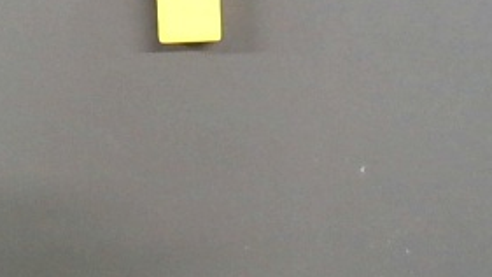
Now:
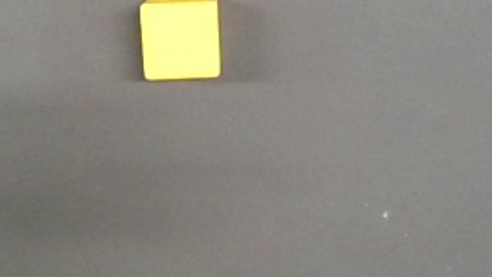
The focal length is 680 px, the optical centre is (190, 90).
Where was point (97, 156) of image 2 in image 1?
[116, 118]
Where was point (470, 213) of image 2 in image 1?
[435, 167]
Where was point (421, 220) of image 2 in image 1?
[393, 174]
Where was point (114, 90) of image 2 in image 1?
[132, 59]
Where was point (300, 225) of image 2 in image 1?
[289, 178]
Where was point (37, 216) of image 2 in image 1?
[64, 171]
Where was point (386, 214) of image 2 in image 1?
[363, 169]
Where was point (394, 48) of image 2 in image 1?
[366, 24]
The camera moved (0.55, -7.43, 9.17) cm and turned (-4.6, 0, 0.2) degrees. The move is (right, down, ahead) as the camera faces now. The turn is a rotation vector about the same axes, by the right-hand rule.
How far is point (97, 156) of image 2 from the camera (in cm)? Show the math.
Same point in image 1: (116, 118)
Lens distortion: small
Corrected for the turn = (116, 118) rotated by (4.6, 0, -0.2) degrees = (116, 64)
Disparity in y = 64 - 156 = -92 px
Pixels from centre = 64 - 90 = -26 px
Depth = (focal length × move down - pixels from centre × move ahead) / disparity = (680 × (-7.43) - (-26) × 9.17) / (-92) = (-5052.4 - (-238.42)) / (-92) = -4813.98 / (-92) = 52.3 cm
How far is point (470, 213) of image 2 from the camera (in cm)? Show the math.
Same point in image 1: (435, 167)
Lens distortion: small
Corrected for the turn = (435, 167) rotated by (4.6, 0, -0.2) degrees = (434, 111)
Disparity in y = 111 - 213 = -102 px
Pixels from centre = 111 - 90 = 21 px
Depth = (focal length × move down - pixels from centre × move ahead) / disparity = (680 × (-7.43) - 21 × 9.17) / (-102) = (-5052.4 - 192.57) / (-102) = -5244.97 / (-102) = 51.4 cm
